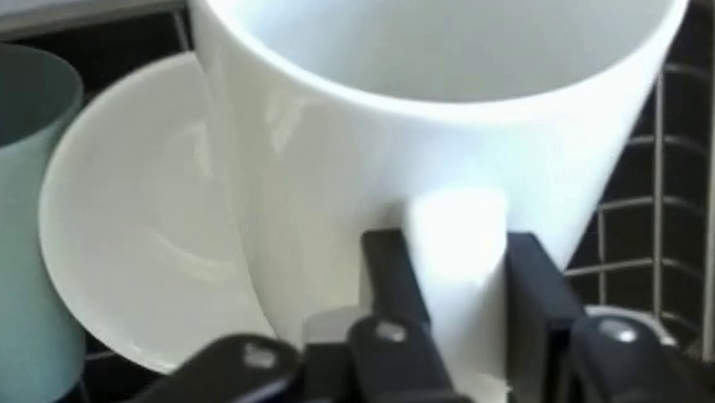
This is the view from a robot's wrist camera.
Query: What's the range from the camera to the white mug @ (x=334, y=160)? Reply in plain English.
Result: The camera is 15.8 cm from the white mug @ (x=334, y=160).
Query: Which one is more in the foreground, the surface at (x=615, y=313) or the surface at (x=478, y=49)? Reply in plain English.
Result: The surface at (x=615, y=313) is closest.
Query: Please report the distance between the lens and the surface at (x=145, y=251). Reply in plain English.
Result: The depth is 33.4 cm.
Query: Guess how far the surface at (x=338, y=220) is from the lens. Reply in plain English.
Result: About 17.0 cm.
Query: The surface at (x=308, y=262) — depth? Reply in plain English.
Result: Close to 18.3 cm.
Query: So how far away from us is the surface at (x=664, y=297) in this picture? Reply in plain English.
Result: Approximately 37.5 cm.
